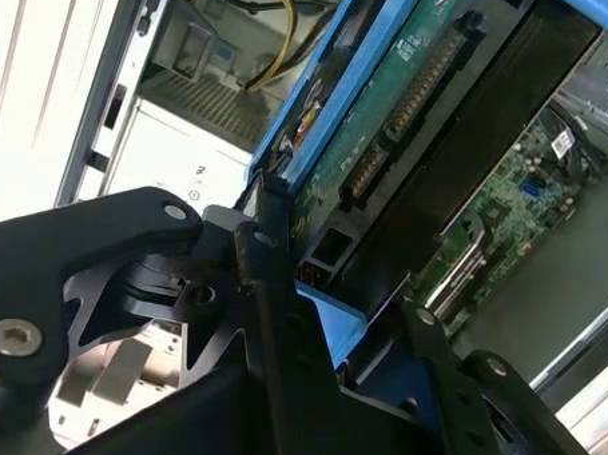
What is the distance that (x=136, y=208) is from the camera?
10.6 centimetres

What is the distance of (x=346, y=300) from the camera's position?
0.440ft

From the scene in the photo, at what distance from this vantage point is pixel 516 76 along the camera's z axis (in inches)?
4.38

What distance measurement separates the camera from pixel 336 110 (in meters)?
0.146

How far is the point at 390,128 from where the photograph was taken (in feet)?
0.394

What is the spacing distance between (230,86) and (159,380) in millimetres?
352

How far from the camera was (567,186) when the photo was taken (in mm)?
448

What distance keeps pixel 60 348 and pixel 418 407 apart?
0.065 metres

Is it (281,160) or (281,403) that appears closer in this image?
(281,403)

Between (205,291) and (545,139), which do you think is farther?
(545,139)

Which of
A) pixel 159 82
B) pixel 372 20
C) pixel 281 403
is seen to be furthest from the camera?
pixel 159 82

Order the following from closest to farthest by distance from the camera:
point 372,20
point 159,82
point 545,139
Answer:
point 372,20 < point 159,82 < point 545,139

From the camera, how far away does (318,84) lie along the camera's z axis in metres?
0.184

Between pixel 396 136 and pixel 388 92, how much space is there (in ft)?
0.040

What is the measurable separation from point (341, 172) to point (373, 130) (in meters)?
0.013

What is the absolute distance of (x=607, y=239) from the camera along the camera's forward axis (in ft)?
1.284

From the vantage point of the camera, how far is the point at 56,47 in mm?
451

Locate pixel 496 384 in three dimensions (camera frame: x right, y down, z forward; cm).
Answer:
(4.2, 3.5, 11.6)

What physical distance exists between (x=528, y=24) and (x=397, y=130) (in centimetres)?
3.2

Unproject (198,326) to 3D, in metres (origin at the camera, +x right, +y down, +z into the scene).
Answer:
(-0.022, 0.021, 0.109)

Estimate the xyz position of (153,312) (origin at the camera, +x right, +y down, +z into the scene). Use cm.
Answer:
(-3.2, 1.8, 10.9)

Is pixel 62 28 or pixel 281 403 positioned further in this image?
pixel 62 28

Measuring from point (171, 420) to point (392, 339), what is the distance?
0.219 feet
